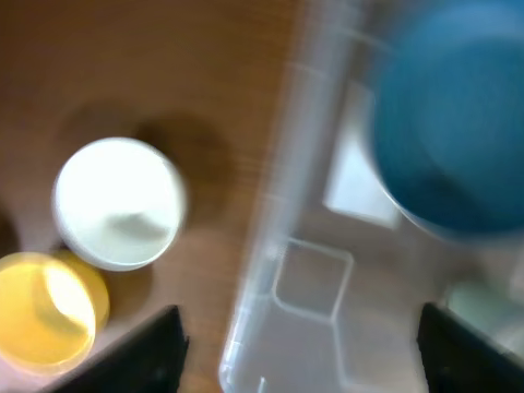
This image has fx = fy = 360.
[request] From the tips of the fingers, how far is it to the yellow bowl located at (36,312)? No need to be exact.
[reply] 17 in
[request] Sideways adjustment for the blue bowl located at (514,81)? No need to be exact.
[reply] right 7 in
[request] distance from camera to the blue bowl located at (514,81)? No need to be exact.
[reply] 12 in
